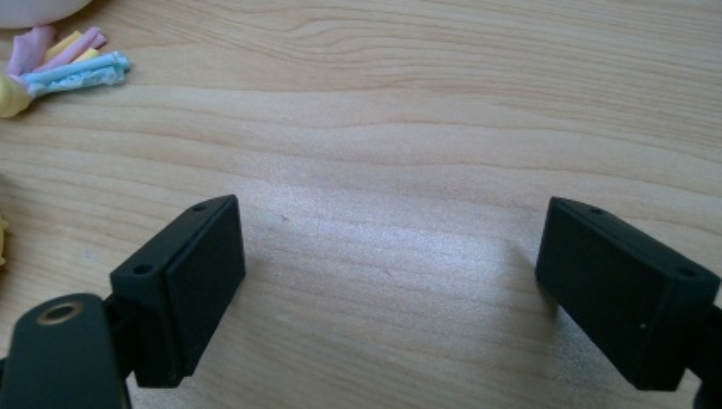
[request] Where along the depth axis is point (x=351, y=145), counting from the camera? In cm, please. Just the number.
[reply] 12.1
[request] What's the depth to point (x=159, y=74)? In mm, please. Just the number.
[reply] 134
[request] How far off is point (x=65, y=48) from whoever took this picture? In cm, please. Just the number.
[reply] 13.6
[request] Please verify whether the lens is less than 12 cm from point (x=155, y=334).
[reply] Yes.
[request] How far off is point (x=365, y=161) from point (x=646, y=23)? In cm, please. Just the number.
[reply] 13.4
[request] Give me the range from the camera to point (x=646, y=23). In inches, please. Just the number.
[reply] 5.9
